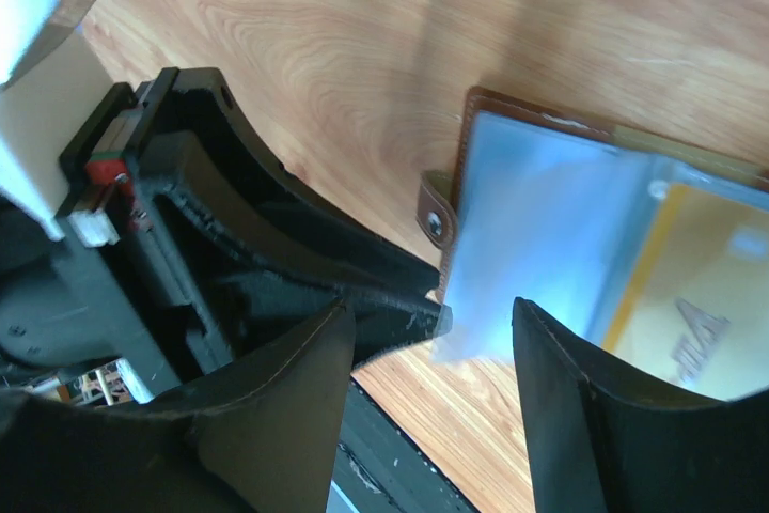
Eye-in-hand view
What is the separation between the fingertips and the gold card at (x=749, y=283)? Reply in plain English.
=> Distance is 101 mm.
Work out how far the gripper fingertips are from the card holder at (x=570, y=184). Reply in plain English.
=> 68 mm, roughly.
